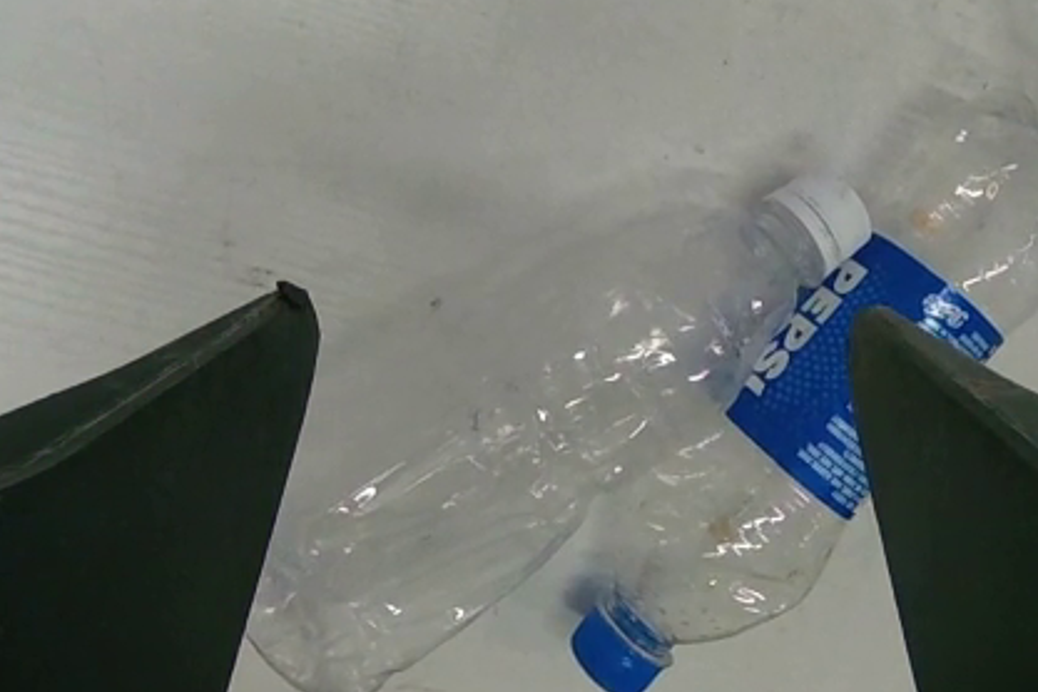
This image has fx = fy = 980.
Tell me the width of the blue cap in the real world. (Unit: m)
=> 0.029
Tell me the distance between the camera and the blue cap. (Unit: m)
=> 0.312
